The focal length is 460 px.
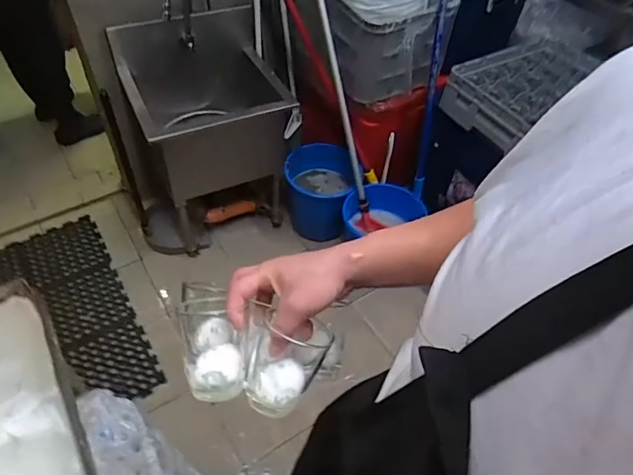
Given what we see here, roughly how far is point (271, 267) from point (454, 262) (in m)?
0.242

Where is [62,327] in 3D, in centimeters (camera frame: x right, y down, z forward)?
(-91.1, 32.2, 159.7)

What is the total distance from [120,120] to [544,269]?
1631 mm

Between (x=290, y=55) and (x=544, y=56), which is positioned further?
(x=290, y=55)

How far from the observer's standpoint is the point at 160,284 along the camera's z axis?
5.865 feet

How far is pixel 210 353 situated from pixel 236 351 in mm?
28

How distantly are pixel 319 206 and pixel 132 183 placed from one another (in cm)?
72.9

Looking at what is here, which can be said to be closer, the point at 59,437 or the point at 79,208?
the point at 59,437

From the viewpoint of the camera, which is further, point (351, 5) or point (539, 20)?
point (539, 20)

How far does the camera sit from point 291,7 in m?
1.680

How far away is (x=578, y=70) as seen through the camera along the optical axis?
5.056 ft

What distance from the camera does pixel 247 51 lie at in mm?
1654

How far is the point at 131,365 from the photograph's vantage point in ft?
5.005

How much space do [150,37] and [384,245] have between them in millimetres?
1354

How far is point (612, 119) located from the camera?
234 mm

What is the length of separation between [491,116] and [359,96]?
1.470 ft

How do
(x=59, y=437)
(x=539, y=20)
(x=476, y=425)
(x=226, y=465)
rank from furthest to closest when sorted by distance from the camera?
(x=539, y=20)
(x=226, y=465)
(x=59, y=437)
(x=476, y=425)

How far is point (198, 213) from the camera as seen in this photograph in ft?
5.888

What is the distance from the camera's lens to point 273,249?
77.39 inches

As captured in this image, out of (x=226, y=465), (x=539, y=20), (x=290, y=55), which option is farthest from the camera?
(x=290, y=55)

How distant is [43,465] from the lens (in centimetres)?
54.2

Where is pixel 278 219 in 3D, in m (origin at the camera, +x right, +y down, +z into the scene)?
(-0.161, -0.074, 1.908)

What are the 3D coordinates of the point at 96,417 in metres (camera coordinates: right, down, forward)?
(-0.380, 0.309, 0.769)
